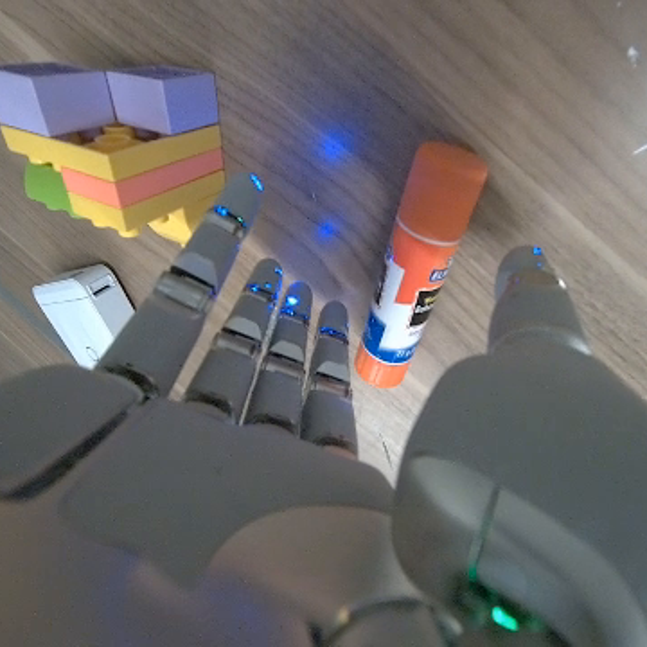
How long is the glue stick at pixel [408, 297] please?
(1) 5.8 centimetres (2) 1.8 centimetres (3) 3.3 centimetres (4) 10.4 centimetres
(4)
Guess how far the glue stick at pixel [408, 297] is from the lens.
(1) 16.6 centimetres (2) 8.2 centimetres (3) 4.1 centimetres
(1)
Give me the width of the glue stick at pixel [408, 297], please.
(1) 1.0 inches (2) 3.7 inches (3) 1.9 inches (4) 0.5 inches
(1)
